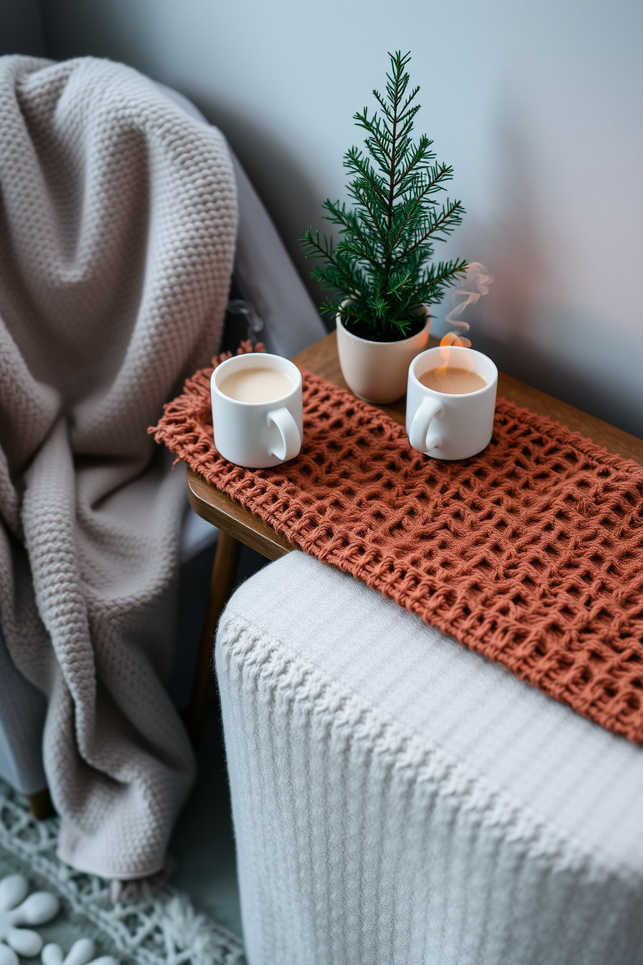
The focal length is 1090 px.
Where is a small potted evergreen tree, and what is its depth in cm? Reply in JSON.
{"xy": [387, 245], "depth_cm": 106.7}
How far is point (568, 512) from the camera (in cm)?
102.5
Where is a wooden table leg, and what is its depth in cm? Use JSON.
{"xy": [209, 627], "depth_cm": 127.2}
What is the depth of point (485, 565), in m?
0.984
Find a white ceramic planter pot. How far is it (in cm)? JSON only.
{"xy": [378, 363], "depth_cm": 111.0}
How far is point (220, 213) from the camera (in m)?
1.215
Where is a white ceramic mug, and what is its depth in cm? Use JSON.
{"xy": [257, 419], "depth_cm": 102.2}
